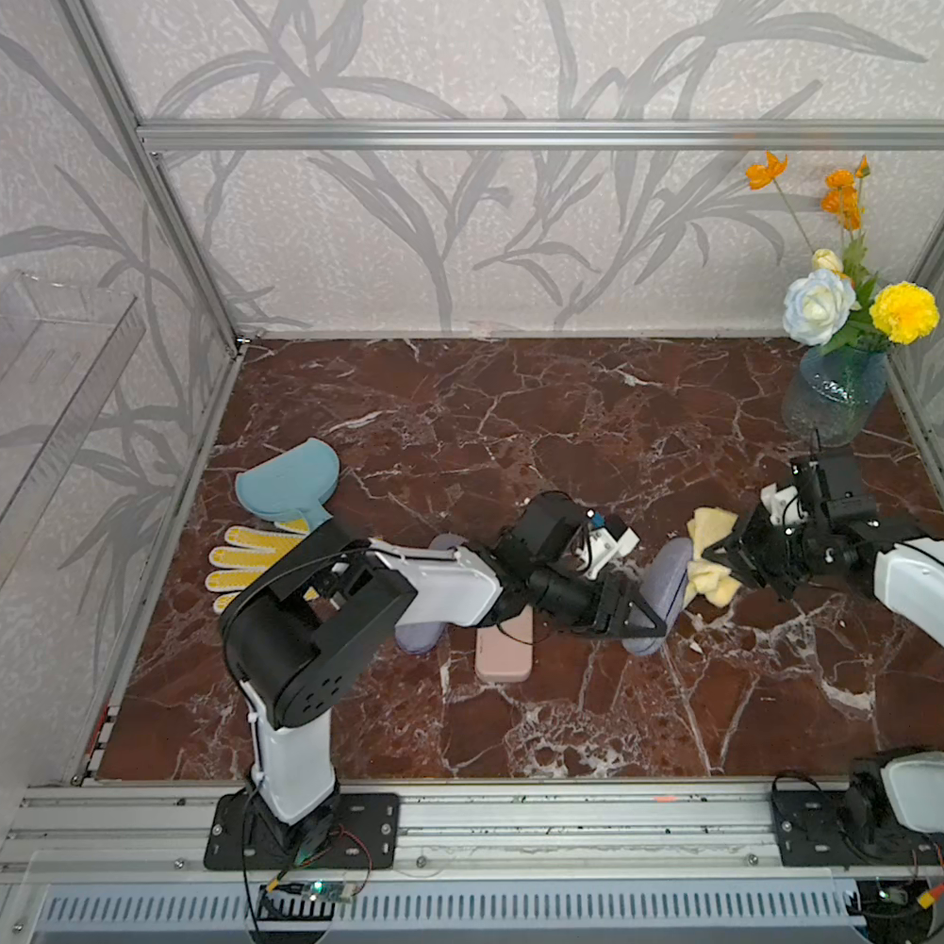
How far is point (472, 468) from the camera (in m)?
1.062
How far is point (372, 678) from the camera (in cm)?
86.2
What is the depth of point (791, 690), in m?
0.851
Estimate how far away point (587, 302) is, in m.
1.224
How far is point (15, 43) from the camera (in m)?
0.766
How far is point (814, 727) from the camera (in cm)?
82.5
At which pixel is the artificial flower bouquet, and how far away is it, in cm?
(840, 302), 79.9 cm
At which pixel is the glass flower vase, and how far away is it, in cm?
(827, 396), 100.4 cm
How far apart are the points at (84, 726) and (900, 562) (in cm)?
95.5
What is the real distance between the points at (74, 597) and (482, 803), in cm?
56.2
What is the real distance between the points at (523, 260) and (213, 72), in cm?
51.7
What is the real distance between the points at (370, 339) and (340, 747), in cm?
66.8
